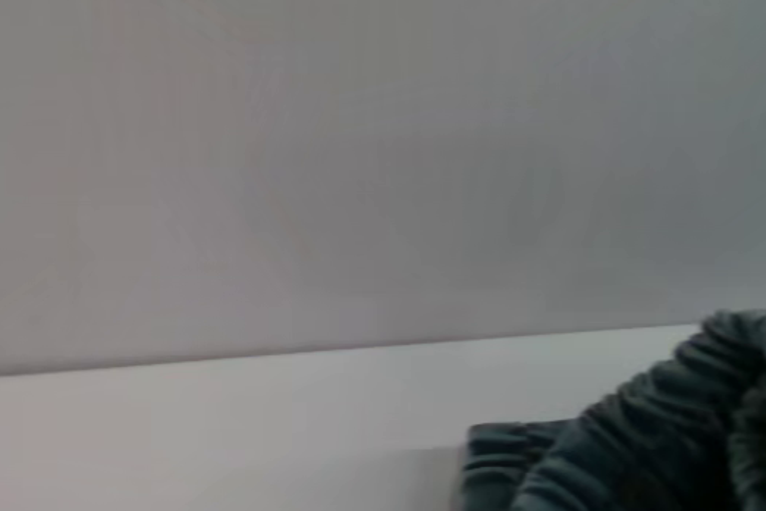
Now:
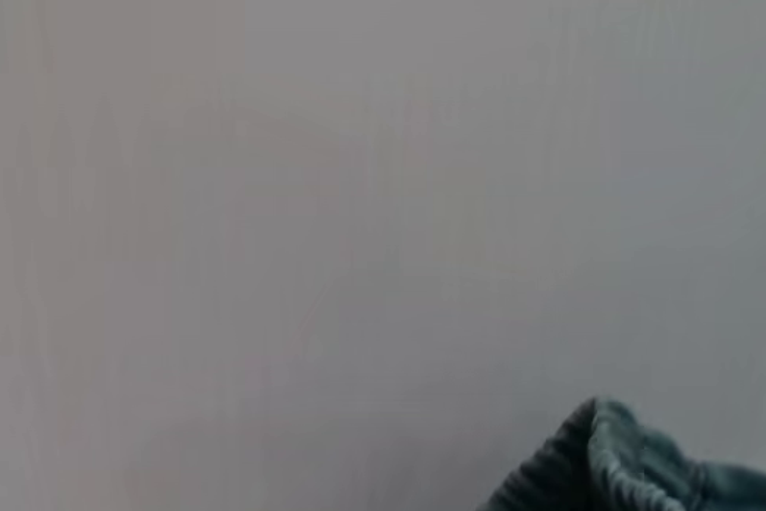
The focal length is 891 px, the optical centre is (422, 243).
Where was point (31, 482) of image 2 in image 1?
[261, 100]
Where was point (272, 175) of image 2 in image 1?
out of view
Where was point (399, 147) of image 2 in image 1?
out of view
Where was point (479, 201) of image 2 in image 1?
out of view
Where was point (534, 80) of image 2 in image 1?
out of view
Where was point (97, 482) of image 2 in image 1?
[336, 109]
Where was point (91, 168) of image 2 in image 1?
out of view
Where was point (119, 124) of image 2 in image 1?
out of view
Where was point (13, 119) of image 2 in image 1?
out of view
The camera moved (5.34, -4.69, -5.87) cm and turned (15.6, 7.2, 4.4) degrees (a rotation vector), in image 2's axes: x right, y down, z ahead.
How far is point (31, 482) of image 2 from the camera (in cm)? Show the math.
In image 1: (261, 100)
Lens distortion: small
With the camera's turn undone = (261, 100) rotated by (-15.6, -7.2, -4.4) degrees = (141, 361)
Shift in y = 361 − 482 = -121 px
Pixels from centre = 361 − 243 = 118 px
Depth = (focal length × move down − pixels from centre × move ahead) / shift = (891 × (-4.69) − 118 × (-5.87)) / (-121) = (-4178.79 − (-692.66)) / (-121) = -3486.13 / (-121) = 28.8 cm
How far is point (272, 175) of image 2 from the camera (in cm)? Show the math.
In image 1: out of view, so can't triangulate
Depth ≈ 26.9 cm
